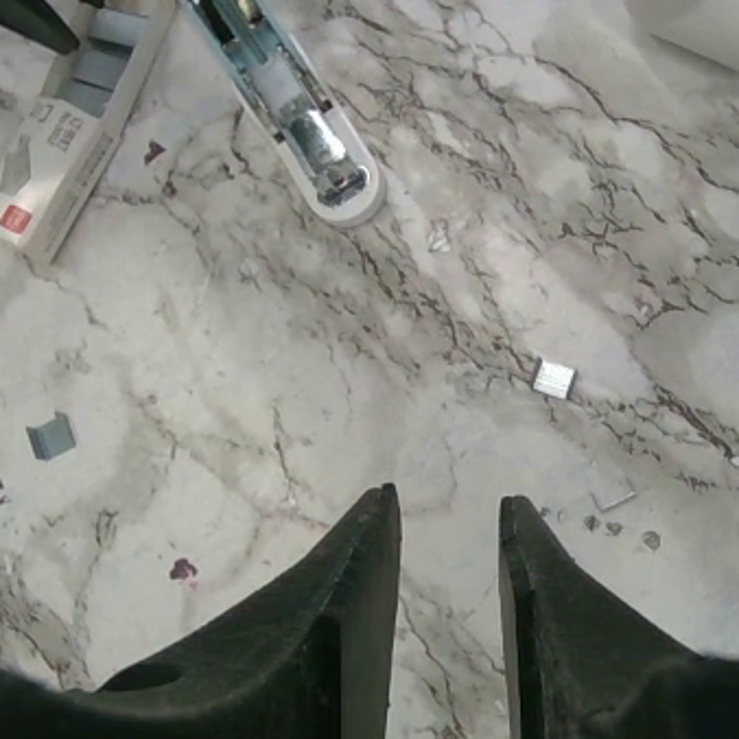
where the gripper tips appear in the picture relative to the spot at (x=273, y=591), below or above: Above.
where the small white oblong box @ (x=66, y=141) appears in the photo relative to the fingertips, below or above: Above.
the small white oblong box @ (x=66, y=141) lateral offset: Left by 13.9 cm.
